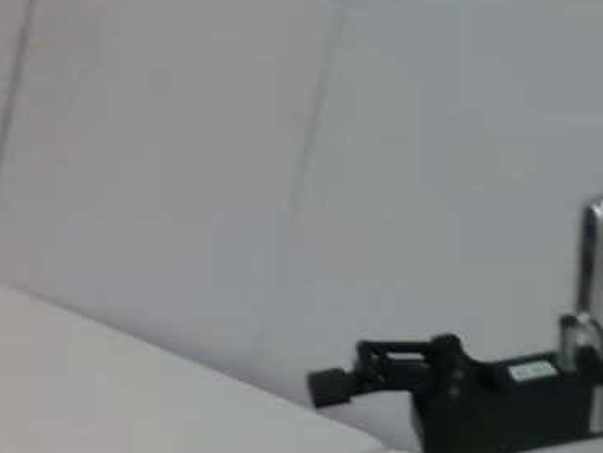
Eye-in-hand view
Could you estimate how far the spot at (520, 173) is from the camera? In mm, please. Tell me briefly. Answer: From where the picture was taken, the spot at (520, 173) is about 855 millimeters away.
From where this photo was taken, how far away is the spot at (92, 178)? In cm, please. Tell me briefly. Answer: The z-distance from the camera to the spot at (92, 178) is 105.2 centimeters.
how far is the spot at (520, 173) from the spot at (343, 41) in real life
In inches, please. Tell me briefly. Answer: The straight-line distance between the spot at (343, 41) and the spot at (520, 173) is 8.3 inches.
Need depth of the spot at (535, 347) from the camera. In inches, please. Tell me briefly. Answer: The depth of the spot at (535, 347) is 33.3 inches.
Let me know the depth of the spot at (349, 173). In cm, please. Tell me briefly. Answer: Along the camera's viewing axis, the spot at (349, 173) is 93.0 centimeters out.
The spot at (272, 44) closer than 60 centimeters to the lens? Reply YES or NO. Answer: NO.
